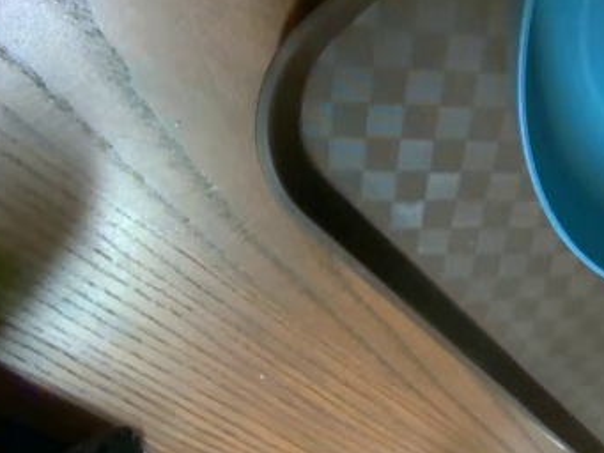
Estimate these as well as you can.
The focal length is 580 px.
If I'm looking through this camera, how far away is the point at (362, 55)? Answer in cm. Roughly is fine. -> The camera is 19 centimetres from the point at (362, 55).
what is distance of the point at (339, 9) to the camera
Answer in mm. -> 175 millimetres from the camera.
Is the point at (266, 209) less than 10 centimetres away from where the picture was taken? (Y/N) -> N
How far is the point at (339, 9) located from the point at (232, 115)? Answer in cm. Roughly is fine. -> About 5 centimetres apart.
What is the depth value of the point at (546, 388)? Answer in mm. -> Somewhere near 280 millimetres.
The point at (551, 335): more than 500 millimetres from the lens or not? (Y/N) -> N
